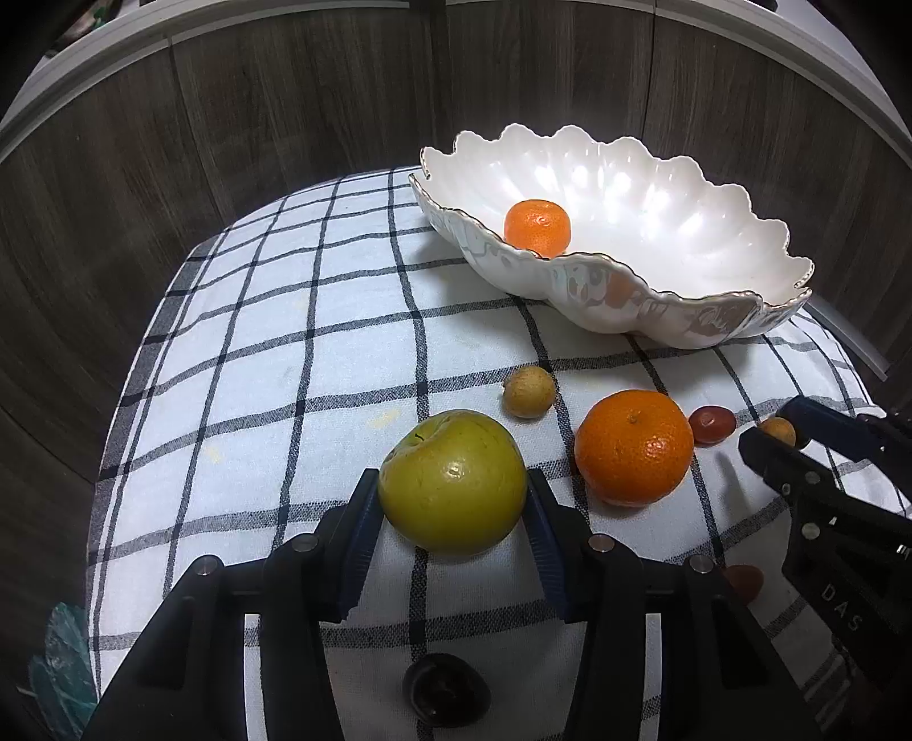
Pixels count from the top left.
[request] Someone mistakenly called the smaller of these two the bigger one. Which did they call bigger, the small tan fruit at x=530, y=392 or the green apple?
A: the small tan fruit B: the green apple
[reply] A: the small tan fruit
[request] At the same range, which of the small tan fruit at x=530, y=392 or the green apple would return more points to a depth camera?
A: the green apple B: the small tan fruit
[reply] A: the green apple
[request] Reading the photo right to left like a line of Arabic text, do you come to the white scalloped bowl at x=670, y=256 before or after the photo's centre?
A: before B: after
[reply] A: before
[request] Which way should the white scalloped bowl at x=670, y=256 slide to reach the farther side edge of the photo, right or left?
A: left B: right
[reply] A: left
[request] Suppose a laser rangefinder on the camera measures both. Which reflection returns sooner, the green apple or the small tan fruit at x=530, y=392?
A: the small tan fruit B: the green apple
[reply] B: the green apple
